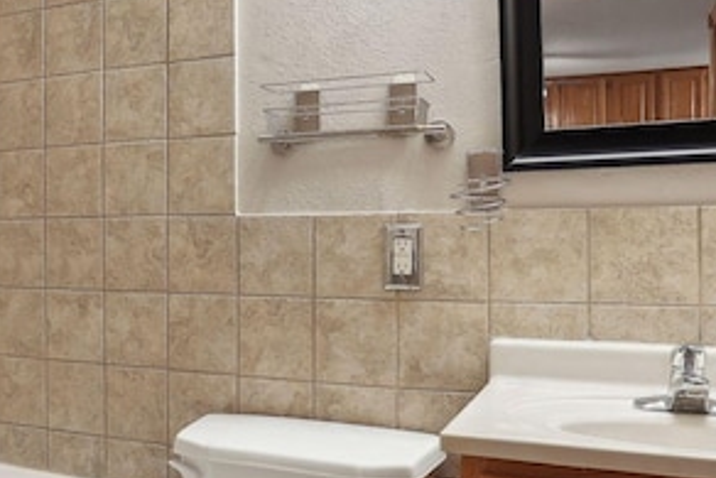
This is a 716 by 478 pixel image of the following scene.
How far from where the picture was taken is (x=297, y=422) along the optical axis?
171 centimetres

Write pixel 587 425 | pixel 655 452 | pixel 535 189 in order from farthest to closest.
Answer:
pixel 535 189 → pixel 587 425 → pixel 655 452

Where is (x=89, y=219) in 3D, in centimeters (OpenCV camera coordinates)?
(-65, -5, 192)

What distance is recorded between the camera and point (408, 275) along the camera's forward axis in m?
1.69

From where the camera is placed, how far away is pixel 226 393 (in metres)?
1.81

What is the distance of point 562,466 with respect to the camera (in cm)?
115

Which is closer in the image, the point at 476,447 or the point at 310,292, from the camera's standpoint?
the point at 476,447

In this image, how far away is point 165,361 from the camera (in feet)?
6.08

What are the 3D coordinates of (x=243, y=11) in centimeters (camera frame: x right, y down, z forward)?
(-26, -51, 184)

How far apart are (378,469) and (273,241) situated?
0.57m

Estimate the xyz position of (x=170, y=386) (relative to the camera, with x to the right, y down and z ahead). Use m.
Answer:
(-0.43, 0.34, 1.85)

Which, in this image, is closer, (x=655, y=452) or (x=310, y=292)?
(x=655, y=452)

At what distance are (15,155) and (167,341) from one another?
0.64 meters

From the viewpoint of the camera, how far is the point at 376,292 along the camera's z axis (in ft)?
5.64

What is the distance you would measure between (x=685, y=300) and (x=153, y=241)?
1.08m

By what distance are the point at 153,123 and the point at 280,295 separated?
0.51m

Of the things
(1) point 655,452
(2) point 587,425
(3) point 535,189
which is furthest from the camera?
(3) point 535,189

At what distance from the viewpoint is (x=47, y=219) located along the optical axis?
1957 mm

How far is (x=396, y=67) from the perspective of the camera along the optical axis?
5.72ft

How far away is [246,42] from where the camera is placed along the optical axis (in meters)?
1.84

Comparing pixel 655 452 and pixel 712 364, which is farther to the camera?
pixel 712 364

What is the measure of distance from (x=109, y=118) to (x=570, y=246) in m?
1.06

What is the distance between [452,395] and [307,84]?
713 millimetres
